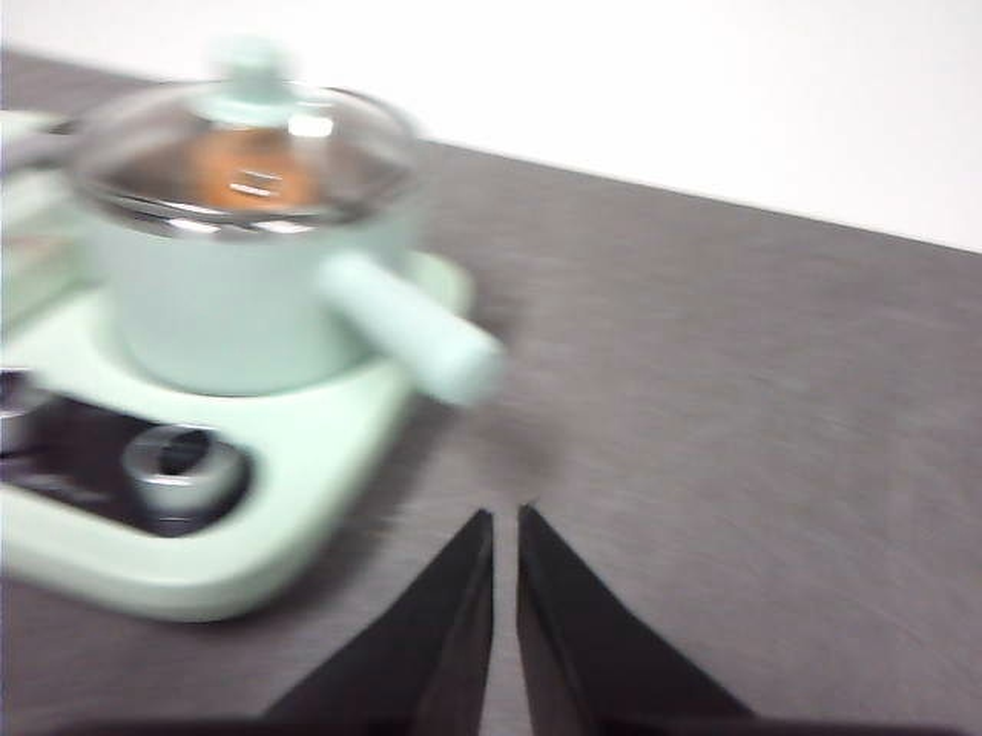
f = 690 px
**Question:** What's the range from the camera to the steamer? Reply in plain English.
**Answer:** That's 28.4 centimetres.

**Question:** I want to know how far the steamer at (246, 293) is from the orange-brown potato at (252, 167). Reply in plain English.
**Answer:** roughly 5.1 centimetres

**Question:** Measure longest side of the lid. Reply in plain English.
**Answer:** Approximately 14.9 centimetres.

